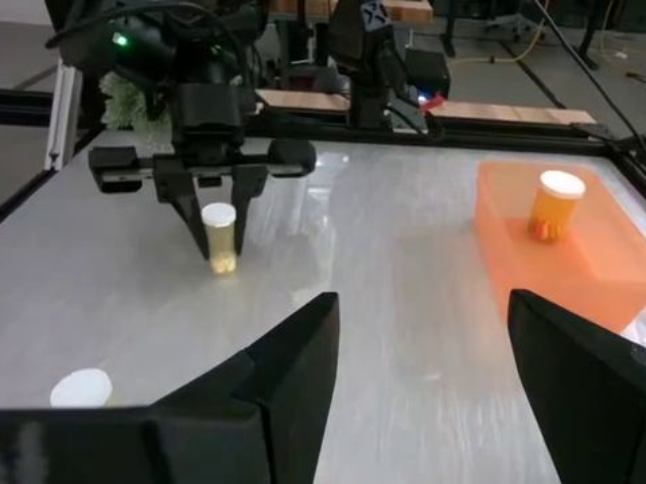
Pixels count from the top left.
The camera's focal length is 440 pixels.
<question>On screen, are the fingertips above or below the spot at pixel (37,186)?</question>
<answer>below</answer>
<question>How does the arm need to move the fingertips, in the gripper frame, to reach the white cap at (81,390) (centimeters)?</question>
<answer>left: 17.2, down: 9.9, forward: 9.0</answer>
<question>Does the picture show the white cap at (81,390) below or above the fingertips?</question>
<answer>below</answer>
